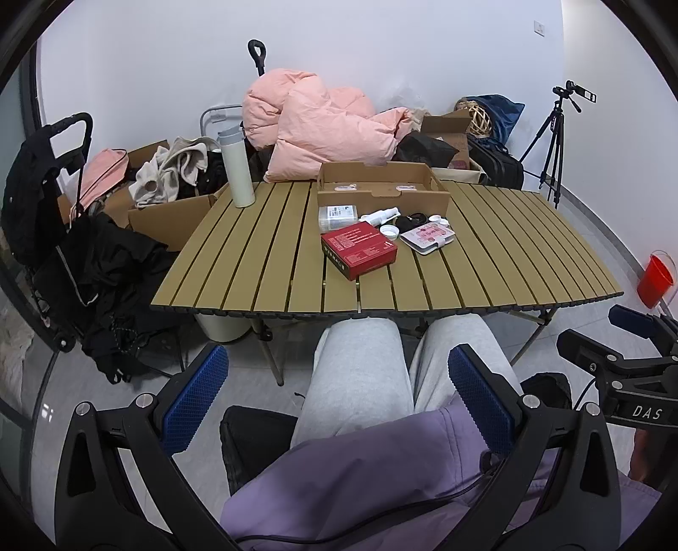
Question: Which has the larger depth value, the surface at <340, 208> or the surface at <309, 296>?
Answer: The more distant is the surface at <340, 208>.

Question: Is a pink-patterned case visible?
Answer: Yes.

Question: What's the distance from my viewpoint to the slatted table at <509, 254>? Not visible? Then just say 'none'.
Answer: It's 49.0 cm away.

Question: Where in the image do you see an open cardboard tray, and how far from the camera (in centimetres)? Not visible? Then just say 'none'.
Answer: <382, 197>, 55.6 cm

Question: At which pixel can you see the red box, and how far away, in centimetres? Not visible? Then just say 'none'.
Answer: <359, 251>, 44.6 cm

